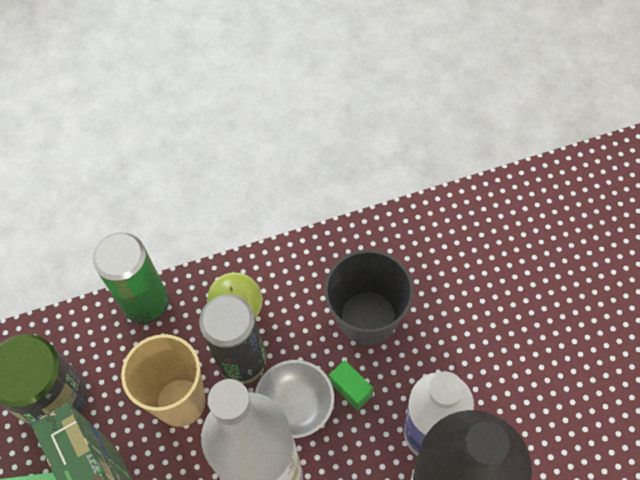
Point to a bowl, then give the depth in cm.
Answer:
[299,394], 96.3 cm

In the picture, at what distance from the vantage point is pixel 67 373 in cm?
90.6

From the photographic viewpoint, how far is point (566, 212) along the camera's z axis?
1049mm

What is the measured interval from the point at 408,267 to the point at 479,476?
404 millimetres

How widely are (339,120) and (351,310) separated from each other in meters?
1.14

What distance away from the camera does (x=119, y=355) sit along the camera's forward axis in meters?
0.99

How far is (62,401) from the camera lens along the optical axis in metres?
0.91

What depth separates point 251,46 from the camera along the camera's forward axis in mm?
2182

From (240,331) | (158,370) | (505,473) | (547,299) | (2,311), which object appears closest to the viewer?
(505,473)

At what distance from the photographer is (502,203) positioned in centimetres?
105.7

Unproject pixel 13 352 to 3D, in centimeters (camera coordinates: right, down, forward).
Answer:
(-30.1, 11.0, 88.4)

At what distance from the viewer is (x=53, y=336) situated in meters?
1.01

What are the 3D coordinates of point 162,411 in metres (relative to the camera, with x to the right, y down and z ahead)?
(-0.150, 0.164, 0.861)

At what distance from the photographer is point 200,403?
0.93 m

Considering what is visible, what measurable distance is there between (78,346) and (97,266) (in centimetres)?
14.8

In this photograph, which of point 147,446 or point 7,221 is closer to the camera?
point 147,446

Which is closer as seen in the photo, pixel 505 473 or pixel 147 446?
pixel 505 473

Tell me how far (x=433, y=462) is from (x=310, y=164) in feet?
4.59

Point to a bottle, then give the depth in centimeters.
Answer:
[434, 405], 81.0 centimeters
